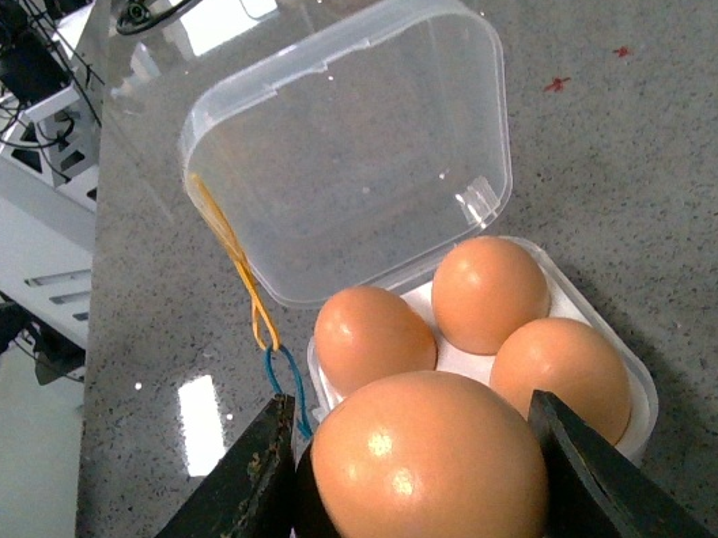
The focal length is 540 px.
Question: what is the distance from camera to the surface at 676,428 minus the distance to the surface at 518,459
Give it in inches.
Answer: ~4.0 inches.

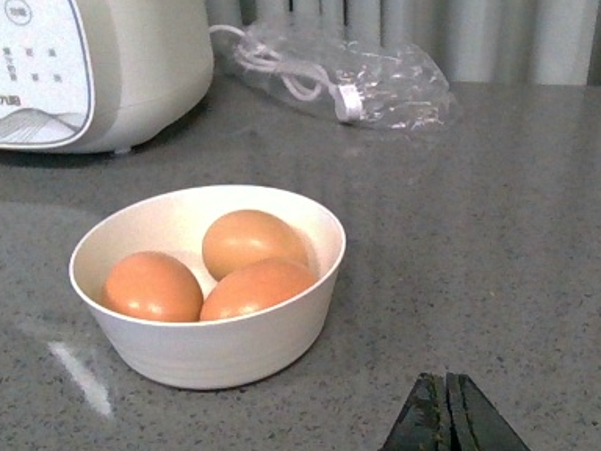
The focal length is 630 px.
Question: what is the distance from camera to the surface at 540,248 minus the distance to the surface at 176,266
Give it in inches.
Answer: ~3.0 inches.

